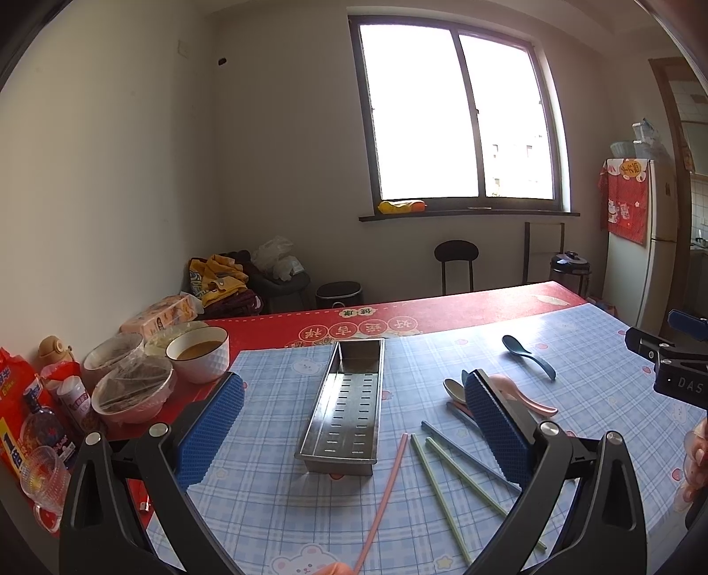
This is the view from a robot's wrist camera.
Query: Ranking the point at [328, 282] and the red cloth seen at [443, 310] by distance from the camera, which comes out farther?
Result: the point at [328, 282]
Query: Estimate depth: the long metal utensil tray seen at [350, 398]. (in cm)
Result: 42.3 centimetres
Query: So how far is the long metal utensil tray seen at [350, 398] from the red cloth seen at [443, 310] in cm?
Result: 39.0 centimetres
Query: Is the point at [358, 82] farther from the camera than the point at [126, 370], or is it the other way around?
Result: the point at [358, 82]
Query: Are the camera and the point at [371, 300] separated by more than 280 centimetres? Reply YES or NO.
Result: NO
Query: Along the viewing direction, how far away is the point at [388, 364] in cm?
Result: 50.6 centimetres
